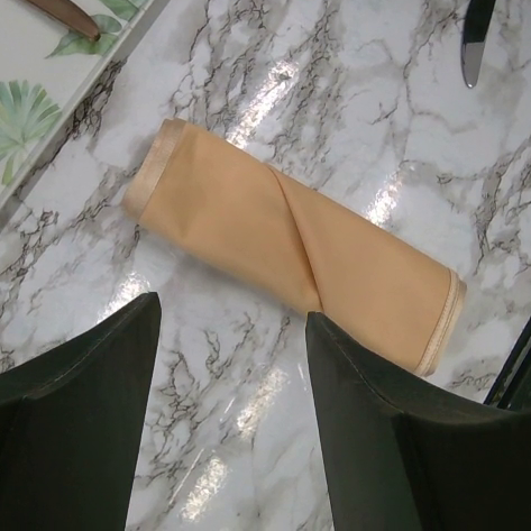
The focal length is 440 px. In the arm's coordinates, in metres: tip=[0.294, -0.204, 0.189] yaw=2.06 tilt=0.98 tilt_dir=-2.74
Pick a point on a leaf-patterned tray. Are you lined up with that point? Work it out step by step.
Leaf-patterned tray: pixel (9, 73)
Where the gripper would land, going straight down: (206, 316)
Offset right in the image ≈ -0.137 m
Offset up in the image ≈ 0.165 m
Image right, in the arm's axes = (cos(yaw), sin(yaw)) = (cos(2.06), sin(2.06)) = (-0.470, 0.883)
Image up, in the arm's axes = (-sin(yaw), cos(yaw)) = (-0.883, -0.470)
Move = offset right × image right + offset up × image up = -0.137 × (-0.470, 0.883) + 0.165 × (-0.883, -0.470) = (-0.081, -0.199) m
New position = tip + move = (0.294, -0.204) + (-0.081, -0.199) = (0.213, -0.403) m
Distance to move = √((-0.081)² + (-0.199)²) = 0.215 m
Lined up (within 0.02 m)? 0.215 ≥ 0.02, so no
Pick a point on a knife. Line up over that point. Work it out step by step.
Knife: pixel (473, 43)
Where the gripper would land, going straight down: (206, 316)
Offset right in the image ≈ 0.218 m
Offset up in the image ≈ 0.225 m
Image right, in the arm's axes = (cos(yaw), sin(yaw)) = (cos(2.06), sin(2.06)) = (-0.470, 0.883)
Image up, in the arm's axes = (-sin(yaw), cos(yaw)) = (-0.883, -0.470)
Move = offset right × image right + offset up × image up = 0.218 × (-0.470, 0.883) + 0.225 × (-0.883, -0.470) = (-0.301, 0.087) m
New position = tip + move = (0.294, -0.204) + (-0.301, 0.087) = (-0.007, -0.117) m
Distance to move = √((-0.301)² + 0.087²) = 0.313 m
Lined up before the move (within 0.02 m)? 0.313 ≥ 0.02, so no
